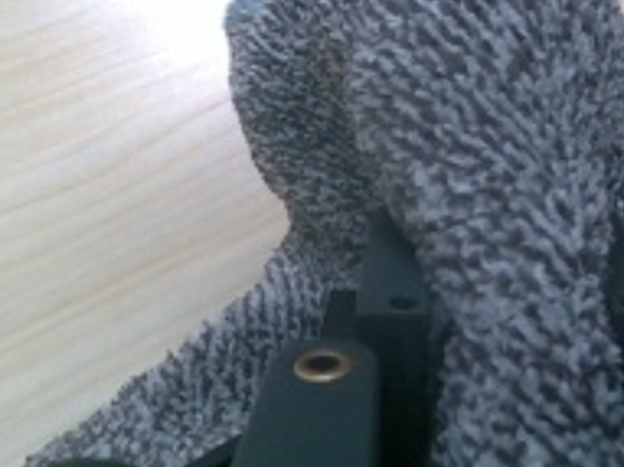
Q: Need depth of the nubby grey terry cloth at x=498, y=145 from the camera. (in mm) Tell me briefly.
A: It's 79 mm away.
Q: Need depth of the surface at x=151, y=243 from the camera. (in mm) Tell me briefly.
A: It's 198 mm away.
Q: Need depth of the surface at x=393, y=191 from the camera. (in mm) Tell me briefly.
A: It's 85 mm away.
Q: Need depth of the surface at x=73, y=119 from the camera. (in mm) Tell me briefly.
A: It's 223 mm away.
